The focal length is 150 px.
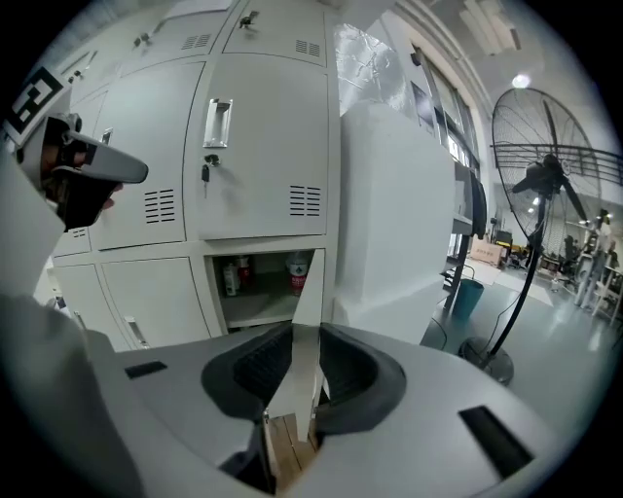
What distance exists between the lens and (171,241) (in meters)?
0.221

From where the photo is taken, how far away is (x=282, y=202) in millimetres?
273

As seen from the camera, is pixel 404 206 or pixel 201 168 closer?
pixel 201 168

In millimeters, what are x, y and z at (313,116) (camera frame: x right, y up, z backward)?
(11, 291, -248)

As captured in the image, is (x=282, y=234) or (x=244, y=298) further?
(x=244, y=298)

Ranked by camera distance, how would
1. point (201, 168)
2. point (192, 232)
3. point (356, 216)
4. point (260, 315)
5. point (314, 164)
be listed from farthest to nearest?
point (260, 315) → point (356, 216) → point (314, 164) → point (192, 232) → point (201, 168)

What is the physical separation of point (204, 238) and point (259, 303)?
11.20 inches

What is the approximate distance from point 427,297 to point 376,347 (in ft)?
1.881

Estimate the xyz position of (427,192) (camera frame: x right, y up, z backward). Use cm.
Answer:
(35.3, 17.9, -34.9)

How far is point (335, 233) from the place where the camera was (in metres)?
0.334

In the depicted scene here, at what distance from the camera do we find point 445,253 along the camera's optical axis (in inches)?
18.92

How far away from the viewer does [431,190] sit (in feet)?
1.166

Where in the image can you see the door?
(305, 292)

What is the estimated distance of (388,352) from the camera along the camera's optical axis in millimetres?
60

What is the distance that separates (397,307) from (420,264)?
0.537 ft

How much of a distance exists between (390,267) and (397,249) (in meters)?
0.051

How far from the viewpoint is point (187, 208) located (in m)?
0.220

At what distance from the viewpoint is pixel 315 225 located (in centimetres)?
31.1
